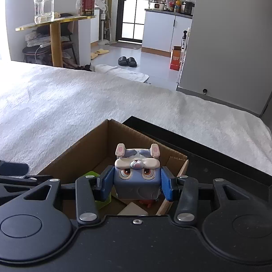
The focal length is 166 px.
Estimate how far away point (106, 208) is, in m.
0.241
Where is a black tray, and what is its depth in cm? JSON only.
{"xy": [221, 158], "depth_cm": 32.9}
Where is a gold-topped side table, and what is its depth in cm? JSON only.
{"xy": [54, 22], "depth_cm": 63.8}
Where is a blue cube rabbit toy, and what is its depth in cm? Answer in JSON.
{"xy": [137, 178], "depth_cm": 12.5}
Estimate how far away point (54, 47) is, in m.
0.887
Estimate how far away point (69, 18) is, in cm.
66.7
